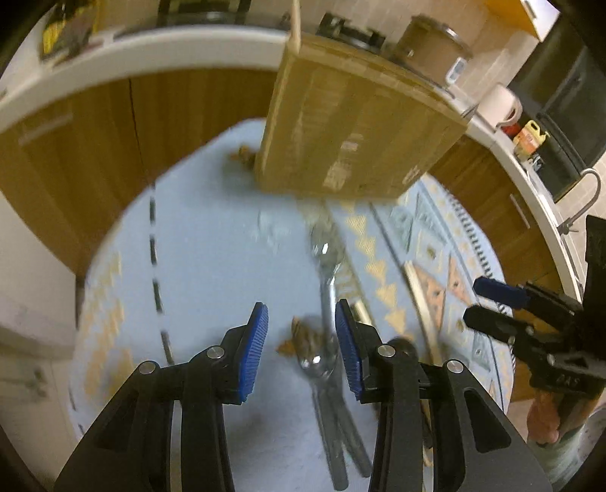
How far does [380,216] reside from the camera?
26.1 centimetres

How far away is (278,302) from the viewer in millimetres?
181

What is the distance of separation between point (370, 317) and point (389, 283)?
4.4 cm

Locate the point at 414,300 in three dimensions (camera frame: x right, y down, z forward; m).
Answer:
(0.117, 0.052, 0.222)

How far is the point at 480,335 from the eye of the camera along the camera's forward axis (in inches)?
9.19

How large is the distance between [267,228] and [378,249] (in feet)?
0.382

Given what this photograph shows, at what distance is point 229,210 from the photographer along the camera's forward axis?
8.08 inches

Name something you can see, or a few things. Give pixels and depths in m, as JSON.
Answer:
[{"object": "patterned cloth", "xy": [212, 265], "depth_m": 0.178}, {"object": "metal fork", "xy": [324, 252], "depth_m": 0.215}, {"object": "metal spoon", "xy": [317, 363], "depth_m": 0.167}]

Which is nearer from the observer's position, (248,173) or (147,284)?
(147,284)

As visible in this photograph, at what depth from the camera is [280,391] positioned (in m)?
0.150

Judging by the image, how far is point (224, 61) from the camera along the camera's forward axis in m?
0.226

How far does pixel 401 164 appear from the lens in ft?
0.697

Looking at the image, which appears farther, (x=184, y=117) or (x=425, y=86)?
(x=184, y=117)

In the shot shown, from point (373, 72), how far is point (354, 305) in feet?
0.614

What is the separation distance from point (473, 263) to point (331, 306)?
10.18 inches

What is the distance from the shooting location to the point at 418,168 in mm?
223

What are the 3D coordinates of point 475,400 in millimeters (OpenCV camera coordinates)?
(53, 46, 46)

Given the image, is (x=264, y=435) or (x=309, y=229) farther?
(x=309, y=229)
